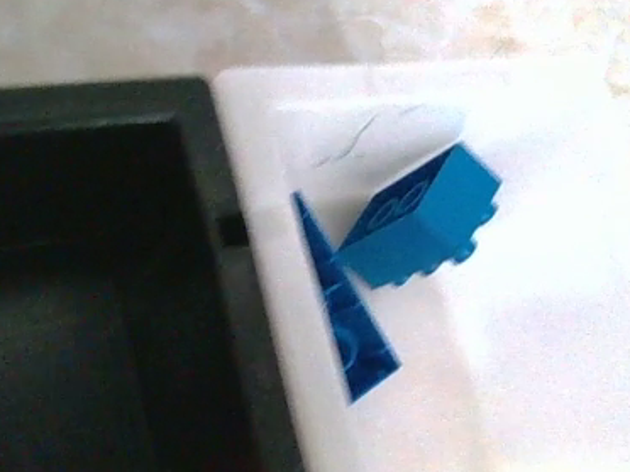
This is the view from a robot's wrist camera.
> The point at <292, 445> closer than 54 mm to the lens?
no
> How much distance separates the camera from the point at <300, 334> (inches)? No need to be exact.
5 in
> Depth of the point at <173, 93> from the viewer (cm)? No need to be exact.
14 cm
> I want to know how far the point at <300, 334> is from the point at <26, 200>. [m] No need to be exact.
0.07 m
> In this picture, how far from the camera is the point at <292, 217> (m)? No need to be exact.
0.14 m
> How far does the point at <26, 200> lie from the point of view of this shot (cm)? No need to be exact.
15 cm
